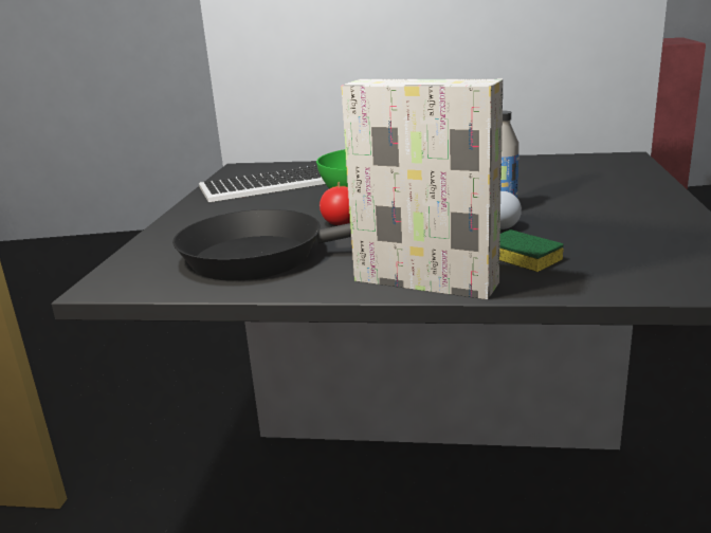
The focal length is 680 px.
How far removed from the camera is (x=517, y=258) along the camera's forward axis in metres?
1.020

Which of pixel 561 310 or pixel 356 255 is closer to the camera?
pixel 561 310

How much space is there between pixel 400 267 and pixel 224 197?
61.0 centimetres

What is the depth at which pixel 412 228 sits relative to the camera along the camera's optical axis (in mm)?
937

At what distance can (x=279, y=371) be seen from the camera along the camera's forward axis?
6.555 ft

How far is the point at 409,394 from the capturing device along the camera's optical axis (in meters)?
1.967

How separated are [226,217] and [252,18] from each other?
0.651 meters

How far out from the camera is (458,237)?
0.910m

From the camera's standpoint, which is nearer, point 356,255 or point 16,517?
point 356,255

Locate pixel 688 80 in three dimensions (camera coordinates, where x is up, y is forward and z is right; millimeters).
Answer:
(618, 2266, 1108)

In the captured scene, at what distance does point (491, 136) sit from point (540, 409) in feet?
4.164

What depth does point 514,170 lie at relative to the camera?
1.222m

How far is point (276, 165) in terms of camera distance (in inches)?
67.52

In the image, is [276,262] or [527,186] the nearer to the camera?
[276,262]

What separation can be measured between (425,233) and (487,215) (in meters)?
0.092

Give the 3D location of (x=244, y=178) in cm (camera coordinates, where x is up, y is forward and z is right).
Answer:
(20.1, 154.9, -25.2)

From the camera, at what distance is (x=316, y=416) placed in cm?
204.1
